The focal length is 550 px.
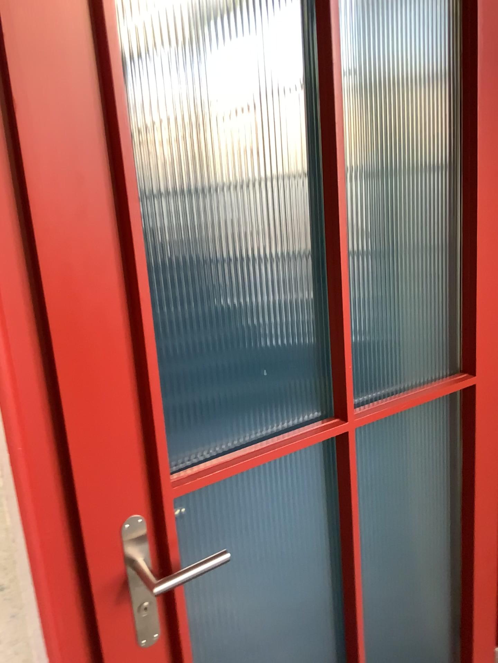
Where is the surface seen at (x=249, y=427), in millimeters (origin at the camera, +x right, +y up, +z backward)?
(-5, -530, -2990)

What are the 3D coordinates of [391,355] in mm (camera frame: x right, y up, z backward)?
(402, -72, -1568)

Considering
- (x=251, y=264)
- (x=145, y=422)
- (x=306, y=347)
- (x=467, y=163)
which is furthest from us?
(x=251, y=264)

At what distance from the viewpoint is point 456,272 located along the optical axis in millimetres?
1228

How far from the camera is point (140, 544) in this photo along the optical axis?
0.87m

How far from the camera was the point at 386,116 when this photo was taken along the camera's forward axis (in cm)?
150

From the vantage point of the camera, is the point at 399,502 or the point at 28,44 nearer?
the point at 28,44

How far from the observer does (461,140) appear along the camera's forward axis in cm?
117

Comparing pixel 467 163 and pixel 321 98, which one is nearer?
pixel 321 98

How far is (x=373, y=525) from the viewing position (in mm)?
1708

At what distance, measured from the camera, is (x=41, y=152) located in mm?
703

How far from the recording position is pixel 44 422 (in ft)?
2.56

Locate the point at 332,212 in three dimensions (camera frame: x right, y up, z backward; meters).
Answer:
(0.14, 0.21, -0.97)

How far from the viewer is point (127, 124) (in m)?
0.74

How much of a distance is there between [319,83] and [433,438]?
108cm

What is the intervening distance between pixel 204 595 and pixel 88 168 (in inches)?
29.6

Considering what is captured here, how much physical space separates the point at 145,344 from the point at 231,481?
0.32 m

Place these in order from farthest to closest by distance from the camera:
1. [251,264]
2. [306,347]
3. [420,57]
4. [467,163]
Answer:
1. [251,264]
2. [306,347]
3. [420,57]
4. [467,163]

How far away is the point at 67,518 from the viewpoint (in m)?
0.82

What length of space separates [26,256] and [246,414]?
7.77 feet

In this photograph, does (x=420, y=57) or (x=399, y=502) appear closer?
(x=420, y=57)

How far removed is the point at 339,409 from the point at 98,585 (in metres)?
0.52

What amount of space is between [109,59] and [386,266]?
106 cm
